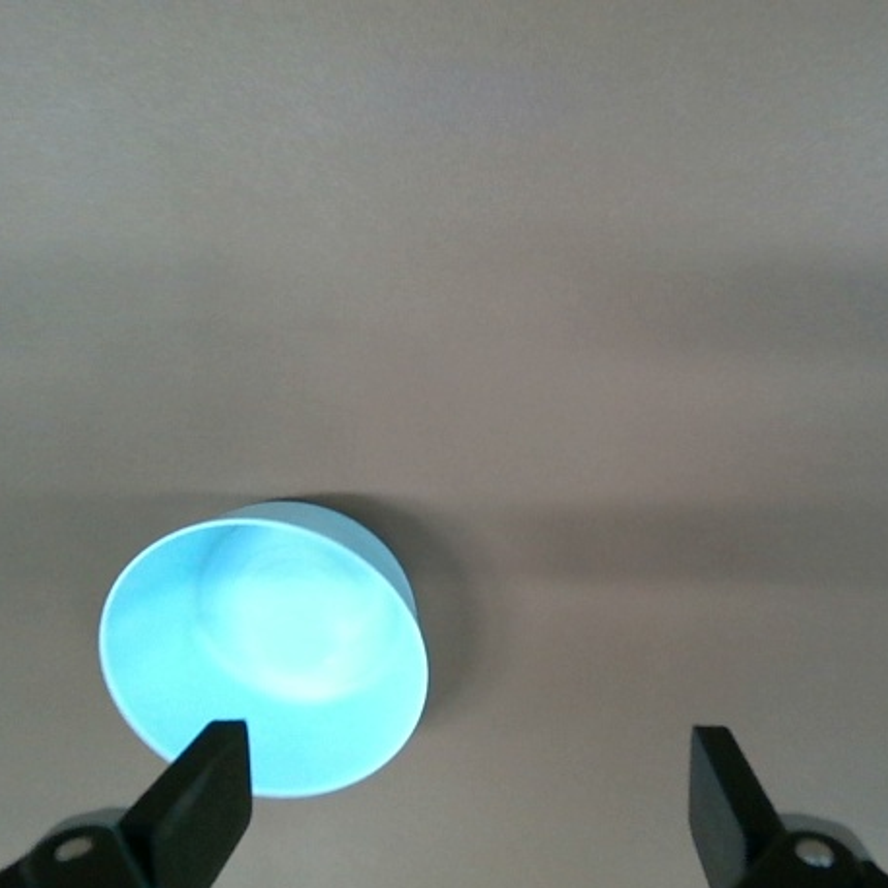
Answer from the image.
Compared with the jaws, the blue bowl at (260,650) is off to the left.
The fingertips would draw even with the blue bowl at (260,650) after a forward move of 15.4 centimetres.
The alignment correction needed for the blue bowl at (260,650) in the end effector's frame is 10.1 centimetres to the left and 3.6 centimetres down.
